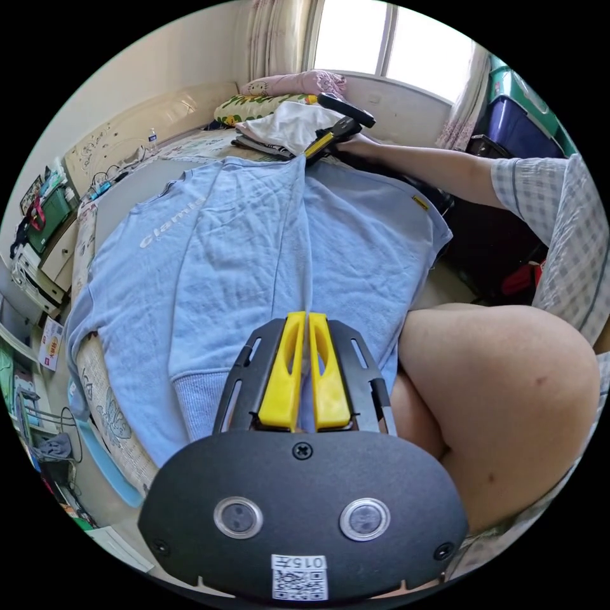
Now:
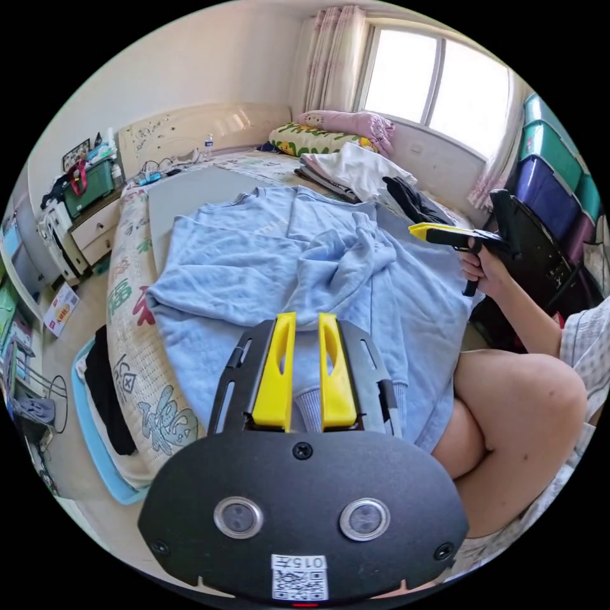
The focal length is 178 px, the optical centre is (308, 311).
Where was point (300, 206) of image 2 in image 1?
[222, 178]
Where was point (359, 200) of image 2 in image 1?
[294, 156]
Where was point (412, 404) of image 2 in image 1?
hidden
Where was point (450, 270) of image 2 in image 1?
[399, 210]
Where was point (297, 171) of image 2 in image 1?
[234, 143]
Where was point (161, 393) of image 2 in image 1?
[108, 394]
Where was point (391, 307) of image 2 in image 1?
[305, 267]
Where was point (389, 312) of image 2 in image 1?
[300, 273]
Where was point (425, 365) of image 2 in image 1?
hidden
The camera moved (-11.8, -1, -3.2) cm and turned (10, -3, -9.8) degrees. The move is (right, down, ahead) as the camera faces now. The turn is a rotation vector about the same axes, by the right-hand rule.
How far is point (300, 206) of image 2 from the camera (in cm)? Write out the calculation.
In image 1: (222, 178)
Lens distortion: too large to triangulate
Depth by eye ≈ 43.0 cm
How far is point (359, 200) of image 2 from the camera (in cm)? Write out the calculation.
In image 1: (294, 156)
Lens distortion: too large to triangulate
Depth by eye ≈ 53.6 cm
